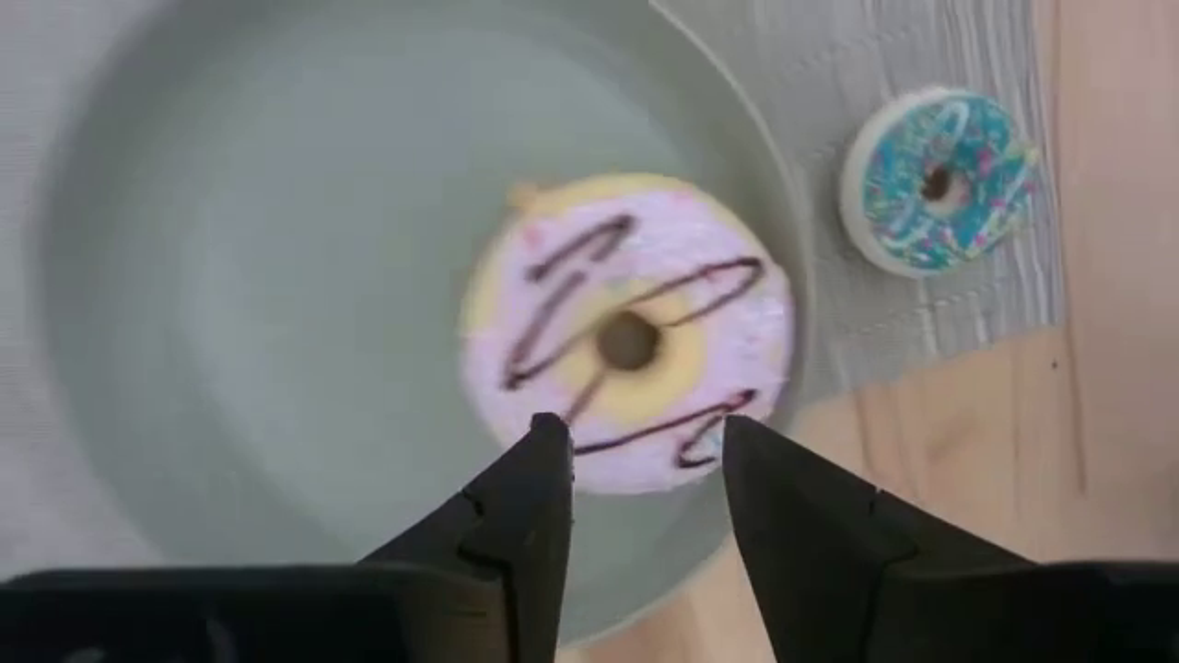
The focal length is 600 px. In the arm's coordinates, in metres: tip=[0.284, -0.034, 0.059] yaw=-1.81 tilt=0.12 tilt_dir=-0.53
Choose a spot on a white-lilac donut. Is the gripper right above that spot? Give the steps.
White-lilac donut: at (627, 341)
Where the gripper would land: (631, 377)
Error right in the picture: about -0.001 m
Error up in the picture: about 0.008 m
Picture right, in the arm's axes = (cos(yaw), sin(yaw)) = (cos(-1.81), sin(-1.81)) = (-0.237, -0.972)
Picture up, in the arm's axes = (-sin(yaw), cos(yaw)) = (0.972, -0.237)
Move = error right * picture right + error up * picture up = -0.001 * (-0.237, -0.972) + 0.008 * (0.972, -0.237) = (0.008, -0.001) m
Target = tip + move = (0.284, -0.034) + (0.008, -0.001) = (0.292, -0.035) m
Distance to move = sqrt(0.008^2 + (-0.001)^2) = 0.008 m
Lined up (within 0.02 m)? 0.008 < 0.02, so yes
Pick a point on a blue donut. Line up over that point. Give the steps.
Blue donut: at (936, 179)
Where the gripper would land: (631, 377)
Error right in the picture: about 0.082 m
Error up in the picture: about 0.046 m
Picture right, in the arm's axes = (cos(yaw), sin(yaw)) = (cos(-1.81), sin(-1.81)) = (-0.237, -0.972)
Picture up, in the arm's axes = (-sin(yaw), cos(yaw)) = (0.972, -0.237)
Move = error right * picture right + error up * picture up = 0.082 * (-0.237, -0.972) + 0.046 * (0.972, -0.237) = (0.025, -0.091) m
Target = tip + move = (0.284, -0.034) + (0.025, -0.091) = (0.309, -0.125) m
Distance to move = sqrt(0.025^2 + (-0.091)^2) = 0.094 m
Lined up before the move (within 0.02 m)? 0.094 >= 0.02, so no
